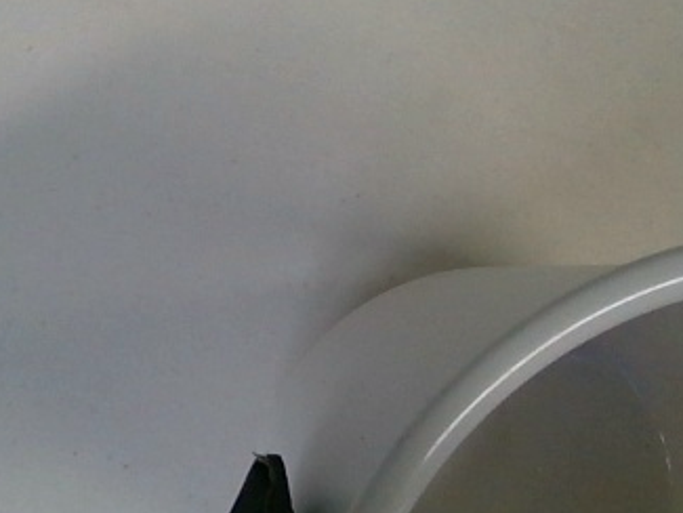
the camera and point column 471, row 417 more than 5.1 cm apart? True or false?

True

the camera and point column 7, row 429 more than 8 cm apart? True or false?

True

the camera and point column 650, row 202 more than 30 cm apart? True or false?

False

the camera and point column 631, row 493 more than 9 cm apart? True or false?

True

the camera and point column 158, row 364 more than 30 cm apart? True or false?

False

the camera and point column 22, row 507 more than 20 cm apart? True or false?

False

